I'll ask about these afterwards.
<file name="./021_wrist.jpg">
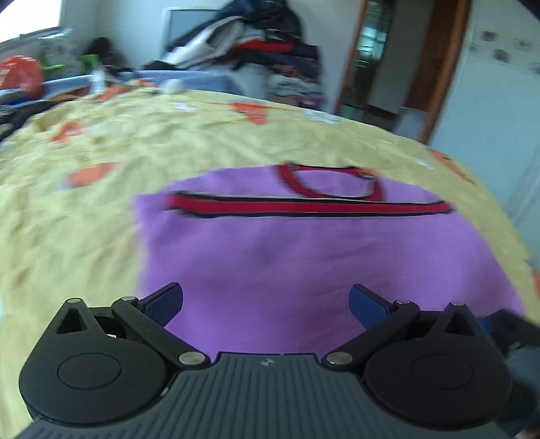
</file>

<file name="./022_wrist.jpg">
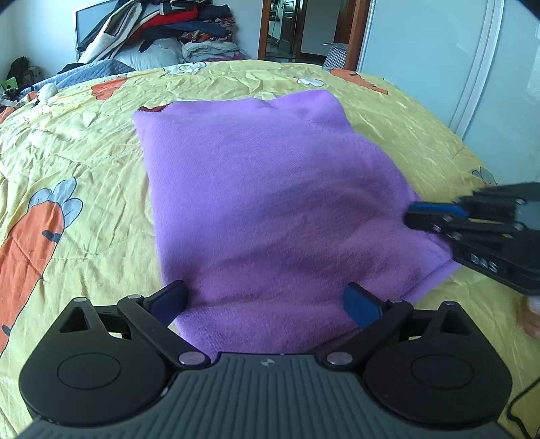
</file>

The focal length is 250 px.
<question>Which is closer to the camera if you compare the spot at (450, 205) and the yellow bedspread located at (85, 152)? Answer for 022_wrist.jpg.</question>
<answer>Of the yellow bedspread located at (85, 152) and the spot at (450, 205), the one nearer the lens is the spot at (450, 205).</answer>
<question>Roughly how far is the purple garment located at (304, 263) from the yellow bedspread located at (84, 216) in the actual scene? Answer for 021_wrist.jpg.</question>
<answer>Measured point to point, the purple garment located at (304, 263) and the yellow bedspread located at (84, 216) are 9.8 in apart.</answer>
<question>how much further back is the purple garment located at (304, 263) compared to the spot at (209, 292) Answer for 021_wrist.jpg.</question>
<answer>Taking the spot at (209, 292) as the reference, the purple garment located at (304, 263) is farther away by 1.7 in.</answer>
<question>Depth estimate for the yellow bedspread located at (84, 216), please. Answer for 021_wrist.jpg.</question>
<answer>The yellow bedspread located at (84, 216) sits 9.2 in from the camera.</answer>
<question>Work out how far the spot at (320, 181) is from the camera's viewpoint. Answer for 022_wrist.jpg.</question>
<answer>In camera coordinates, the spot at (320, 181) has a depth of 7.5 in.</answer>
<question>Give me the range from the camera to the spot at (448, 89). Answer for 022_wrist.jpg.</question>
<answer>The distance from the camera to the spot at (448, 89) comes out to 23.9 in.</answer>
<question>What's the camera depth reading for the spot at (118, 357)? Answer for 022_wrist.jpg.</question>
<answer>Relative to the camera, the spot at (118, 357) sits at a depth of 2.1 in.</answer>
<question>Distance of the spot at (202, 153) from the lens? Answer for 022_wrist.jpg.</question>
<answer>The distance between the lens and the spot at (202, 153) is 7.4 in.</answer>
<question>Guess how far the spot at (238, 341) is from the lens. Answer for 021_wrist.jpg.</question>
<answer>From where the picture was taken, the spot at (238, 341) is about 6.8 in away.</answer>
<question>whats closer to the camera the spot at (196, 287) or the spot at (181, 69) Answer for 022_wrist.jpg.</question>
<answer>When the spot at (196, 287) and the spot at (181, 69) are compared by distance to the camera, the closer is the spot at (196, 287).</answer>
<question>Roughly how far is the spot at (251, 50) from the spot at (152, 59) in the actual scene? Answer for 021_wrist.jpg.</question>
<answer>Measured point to point, the spot at (251, 50) and the spot at (152, 59) are 48.0 in apart.</answer>
